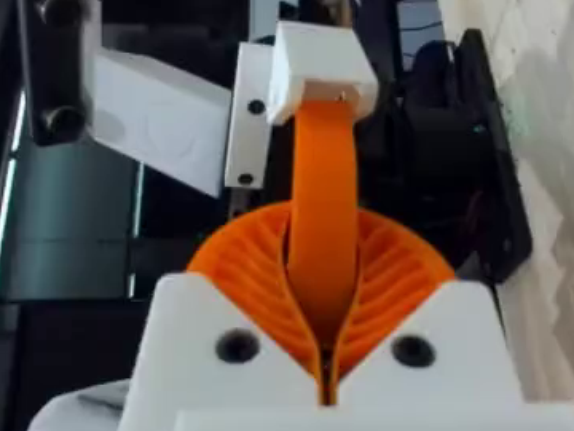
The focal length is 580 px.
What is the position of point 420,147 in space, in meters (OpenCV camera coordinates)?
(0.091, -0.046, 0.392)

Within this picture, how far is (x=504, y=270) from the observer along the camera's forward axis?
0.400m

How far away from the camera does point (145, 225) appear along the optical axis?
3.145 metres

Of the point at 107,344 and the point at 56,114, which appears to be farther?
the point at 107,344

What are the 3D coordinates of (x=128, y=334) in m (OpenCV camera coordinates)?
(-0.386, 0.289, 1.456)

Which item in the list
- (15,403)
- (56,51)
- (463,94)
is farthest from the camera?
(15,403)

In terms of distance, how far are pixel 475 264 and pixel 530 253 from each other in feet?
0.228

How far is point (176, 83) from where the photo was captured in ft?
1.046

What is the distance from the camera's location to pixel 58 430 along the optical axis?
42.53 inches

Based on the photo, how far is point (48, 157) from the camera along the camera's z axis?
3.178 meters

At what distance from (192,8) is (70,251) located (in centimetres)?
154.3

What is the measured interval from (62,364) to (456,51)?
1284 millimetres

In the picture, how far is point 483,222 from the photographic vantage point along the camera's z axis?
42.5 cm

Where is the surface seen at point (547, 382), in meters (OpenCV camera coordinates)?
(0.161, 0.103, 0.360)

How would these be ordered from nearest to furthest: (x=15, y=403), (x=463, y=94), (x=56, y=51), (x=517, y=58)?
(x=56, y=51), (x=517, y=58), (x=463, y=94), (x=15, y=403)

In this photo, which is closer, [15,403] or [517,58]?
[517,58]

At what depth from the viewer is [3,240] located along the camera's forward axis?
306.6 centimetres

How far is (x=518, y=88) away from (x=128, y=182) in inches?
116.98

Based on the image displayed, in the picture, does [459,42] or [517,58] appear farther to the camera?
[459,42]

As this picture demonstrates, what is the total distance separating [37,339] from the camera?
4.798ft

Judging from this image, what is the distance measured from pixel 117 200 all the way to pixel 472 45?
9.562 feet

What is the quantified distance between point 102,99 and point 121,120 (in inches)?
0.65

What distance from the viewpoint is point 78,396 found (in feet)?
3.658
